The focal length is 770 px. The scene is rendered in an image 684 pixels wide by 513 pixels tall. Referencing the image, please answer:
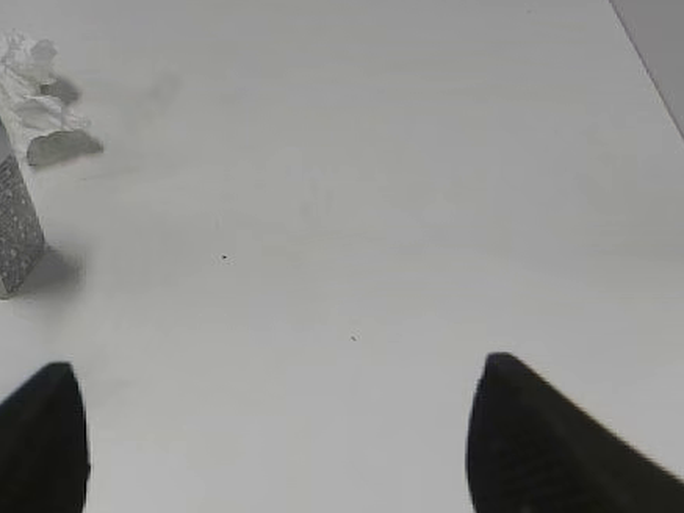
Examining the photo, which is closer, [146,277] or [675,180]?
[146,277]

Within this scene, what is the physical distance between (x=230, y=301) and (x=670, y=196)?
0.270 metres

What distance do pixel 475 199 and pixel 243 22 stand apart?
24.4 cm

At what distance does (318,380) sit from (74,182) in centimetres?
21.7

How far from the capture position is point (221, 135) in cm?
51.4

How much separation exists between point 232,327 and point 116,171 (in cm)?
15.1

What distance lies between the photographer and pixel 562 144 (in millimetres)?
507

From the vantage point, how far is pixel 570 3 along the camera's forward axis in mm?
611

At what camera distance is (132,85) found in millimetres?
546

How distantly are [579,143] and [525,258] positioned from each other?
0.357 ft

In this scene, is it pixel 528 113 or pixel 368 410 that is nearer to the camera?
pixel 368 410

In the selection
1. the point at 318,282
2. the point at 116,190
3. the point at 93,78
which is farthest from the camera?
the point at 93,78

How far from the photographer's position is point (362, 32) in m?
0.585

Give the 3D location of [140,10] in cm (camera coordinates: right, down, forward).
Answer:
(-16.0, -19.5, 60.1)

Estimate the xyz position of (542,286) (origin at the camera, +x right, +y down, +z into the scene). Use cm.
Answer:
(11.0, 1.7, 43.2)

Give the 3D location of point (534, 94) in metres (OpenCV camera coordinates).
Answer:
(0.131, -0.111, 0.540)

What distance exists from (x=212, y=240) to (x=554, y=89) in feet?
0.861

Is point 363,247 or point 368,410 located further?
point 363,247

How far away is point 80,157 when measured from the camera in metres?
0.502

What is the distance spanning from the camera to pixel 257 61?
56.3 cm

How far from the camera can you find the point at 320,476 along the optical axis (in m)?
0.363

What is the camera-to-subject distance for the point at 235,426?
1.245ft

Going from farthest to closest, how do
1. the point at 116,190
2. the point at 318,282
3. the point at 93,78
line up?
1. the point at 93,78
2. the point at 116,190
3. the point at 318,282
